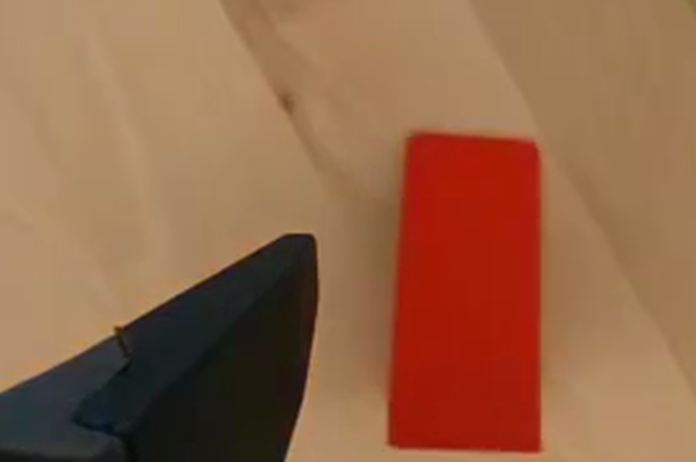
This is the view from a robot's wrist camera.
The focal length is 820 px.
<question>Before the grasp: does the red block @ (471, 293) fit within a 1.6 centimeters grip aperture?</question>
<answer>nope</answer>
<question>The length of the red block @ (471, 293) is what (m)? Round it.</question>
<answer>approximately 0.07 meters</answer>
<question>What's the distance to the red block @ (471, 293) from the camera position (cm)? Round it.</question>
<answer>approximately 18 centimeters</answer>
